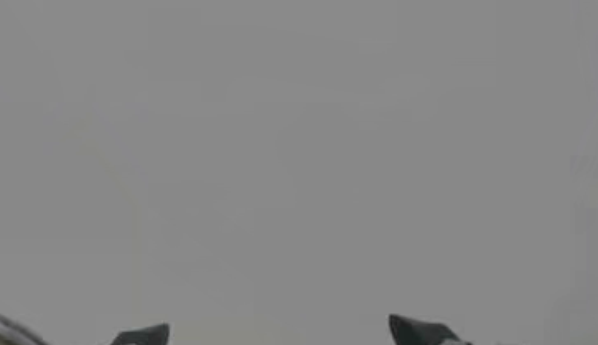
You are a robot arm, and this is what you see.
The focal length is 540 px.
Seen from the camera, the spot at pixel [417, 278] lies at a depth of 22 inches.
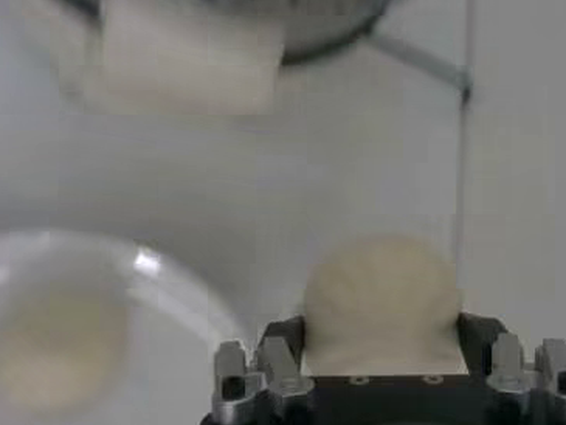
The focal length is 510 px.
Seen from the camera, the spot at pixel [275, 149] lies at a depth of 19 inches.
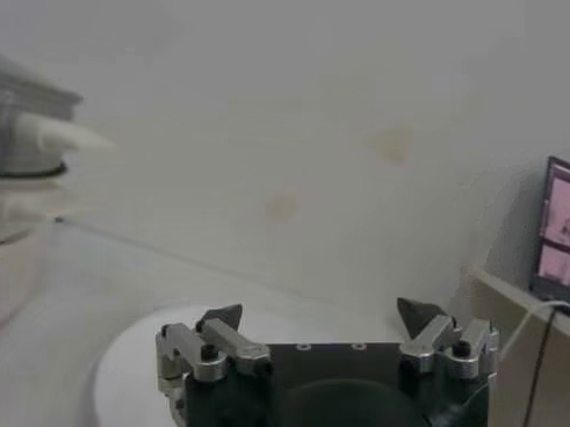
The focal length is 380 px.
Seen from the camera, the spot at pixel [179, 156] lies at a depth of 26 inches.
